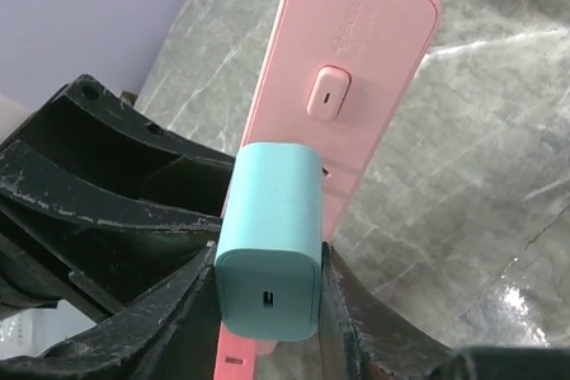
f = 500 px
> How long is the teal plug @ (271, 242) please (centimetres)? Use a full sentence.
In real life, the teal plug @ (271, 242) is about 6cm long.
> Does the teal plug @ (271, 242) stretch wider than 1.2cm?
yes
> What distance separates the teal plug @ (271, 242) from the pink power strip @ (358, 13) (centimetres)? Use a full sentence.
The vector from the teal plug @ (271, 242) to the pink power strip @ (358, 13) has a length of 7cm.
